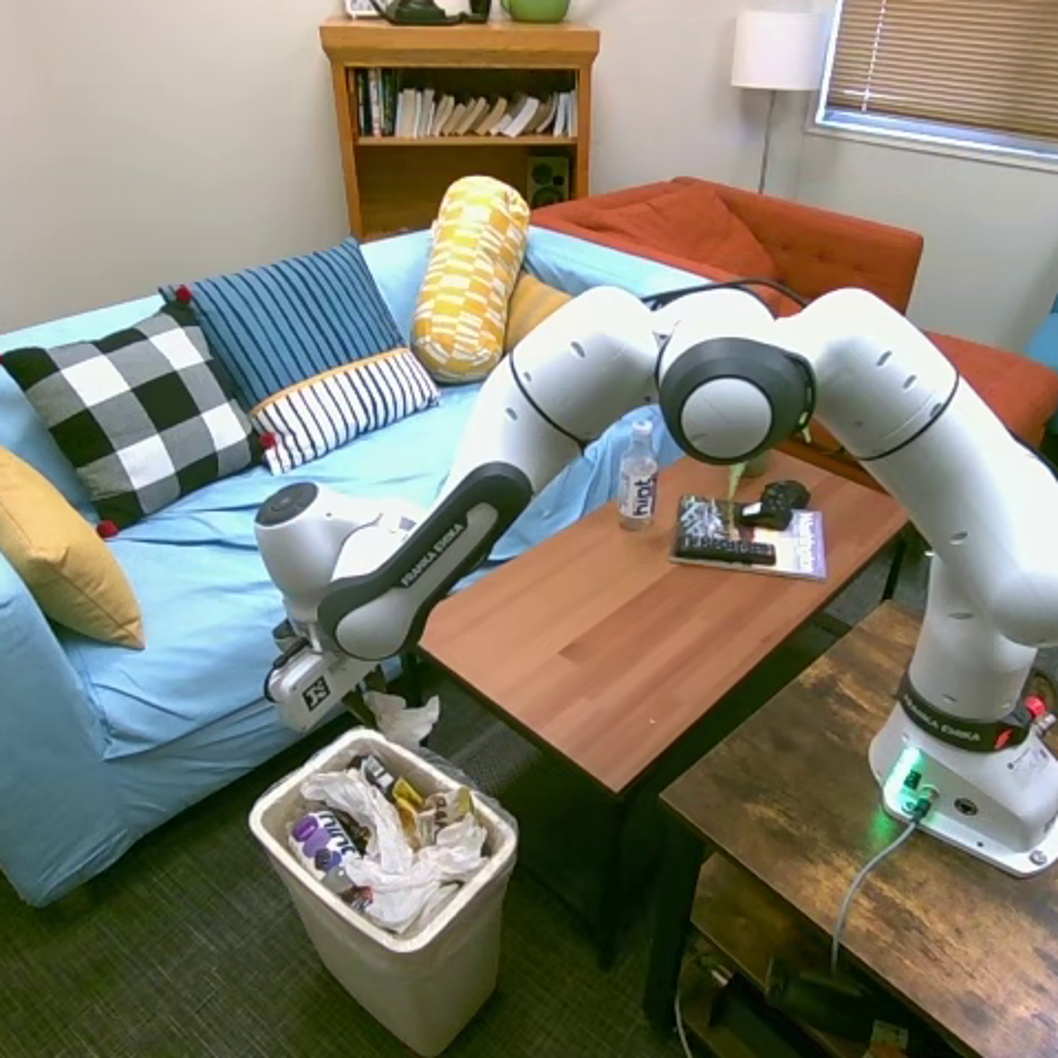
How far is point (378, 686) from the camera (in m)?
1.05
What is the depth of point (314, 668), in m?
0.95
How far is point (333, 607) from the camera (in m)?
0.82
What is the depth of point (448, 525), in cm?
78.0
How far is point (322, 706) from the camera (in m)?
0.98
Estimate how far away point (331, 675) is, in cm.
97.8
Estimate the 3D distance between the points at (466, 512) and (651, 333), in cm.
22.1
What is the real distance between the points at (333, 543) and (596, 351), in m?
0.34
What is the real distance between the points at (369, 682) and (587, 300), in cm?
53.7
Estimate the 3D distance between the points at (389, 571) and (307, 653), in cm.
21.8
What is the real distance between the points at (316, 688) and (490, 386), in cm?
40.4
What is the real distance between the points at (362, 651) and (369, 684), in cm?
22.3
